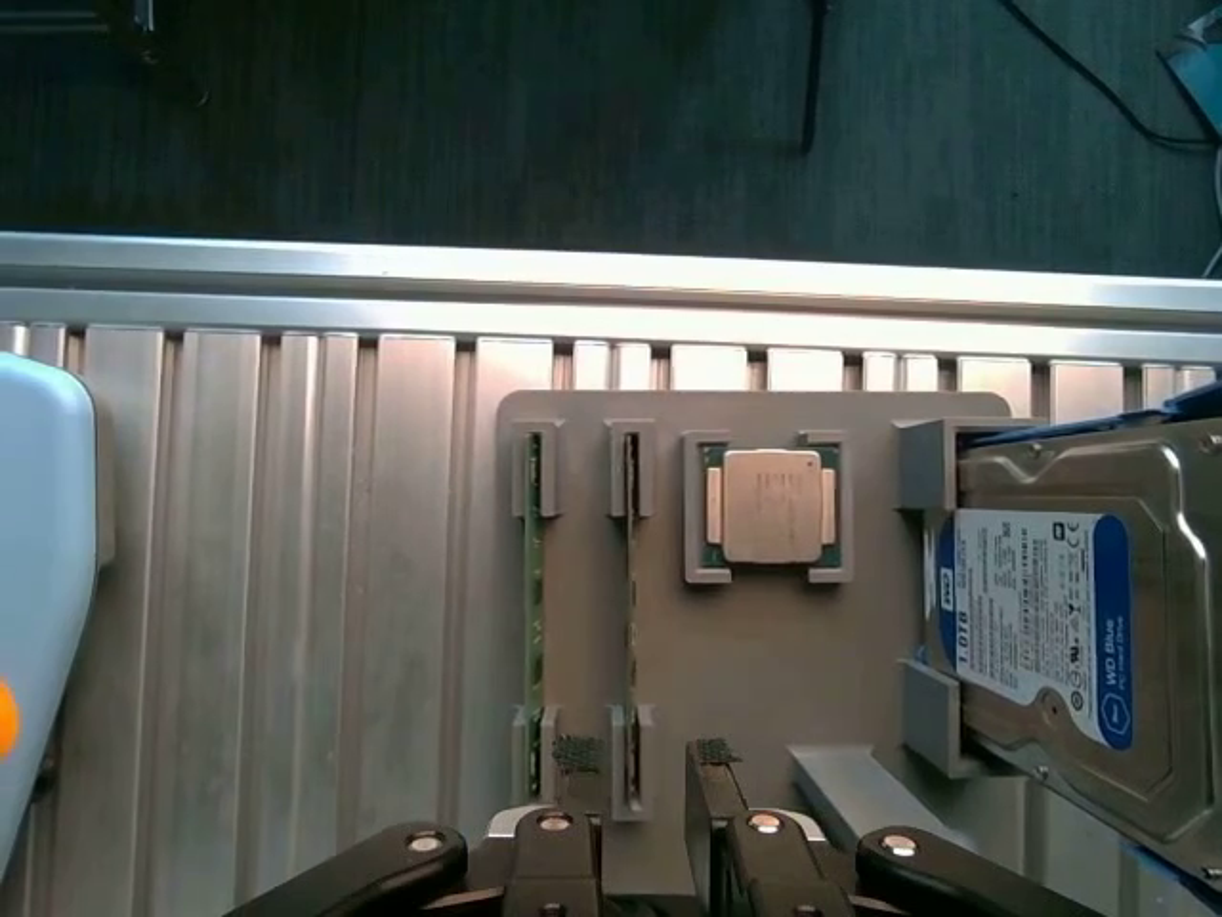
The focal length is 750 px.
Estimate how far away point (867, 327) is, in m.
0.31
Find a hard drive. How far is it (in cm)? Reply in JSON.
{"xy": [1075, 581], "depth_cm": 20.3}
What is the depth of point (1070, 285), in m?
0.32
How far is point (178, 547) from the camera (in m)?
0.30
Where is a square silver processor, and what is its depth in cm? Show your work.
Pixel: (770, 486)
Edge pixels: (772, 449), (772, 562)
Size in pixels = 562 - 449 = 113 px
Physical size ≈ 4.3 cm
Distance = focal length · physical size / size in pixels = 750 · 4.3 / 113 = 28.5 cm
